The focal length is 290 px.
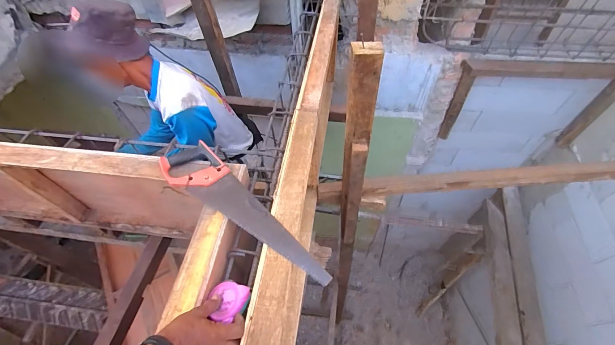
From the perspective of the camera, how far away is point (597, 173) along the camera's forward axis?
103.1cm

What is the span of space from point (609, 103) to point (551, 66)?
0.429 m

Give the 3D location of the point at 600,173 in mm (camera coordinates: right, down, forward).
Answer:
(1032, 2, 1035)

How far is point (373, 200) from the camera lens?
111.0 cm

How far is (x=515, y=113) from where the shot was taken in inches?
70.16

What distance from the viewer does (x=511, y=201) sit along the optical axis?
198.8 centimetres

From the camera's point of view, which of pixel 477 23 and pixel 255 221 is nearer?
pixel 255 221

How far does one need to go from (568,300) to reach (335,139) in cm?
170.0

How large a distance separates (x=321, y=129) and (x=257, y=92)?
0.647 metres

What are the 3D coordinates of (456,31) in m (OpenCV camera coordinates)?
(0.747, -0.709, 1.475)

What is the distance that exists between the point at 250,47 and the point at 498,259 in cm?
195.4

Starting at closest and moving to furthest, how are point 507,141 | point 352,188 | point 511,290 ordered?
point 352,188
point 511,290
point 507,141

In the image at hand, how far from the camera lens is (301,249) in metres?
0.600

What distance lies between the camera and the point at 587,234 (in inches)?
66.42

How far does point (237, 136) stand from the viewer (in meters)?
1.279

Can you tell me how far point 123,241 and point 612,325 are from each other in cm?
236.2

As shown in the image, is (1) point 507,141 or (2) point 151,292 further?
(1) point 507,141

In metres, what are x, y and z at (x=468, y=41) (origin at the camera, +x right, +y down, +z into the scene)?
(0.825, -0.671, 1.505)

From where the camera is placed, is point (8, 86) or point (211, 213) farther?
point (8, 86)

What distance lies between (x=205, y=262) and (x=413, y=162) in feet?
6.306

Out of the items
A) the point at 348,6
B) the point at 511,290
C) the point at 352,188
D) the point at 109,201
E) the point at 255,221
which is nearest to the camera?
the point at 255,221

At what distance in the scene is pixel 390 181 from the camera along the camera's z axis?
41.55 inches

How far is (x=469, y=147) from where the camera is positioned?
2073 millimetres
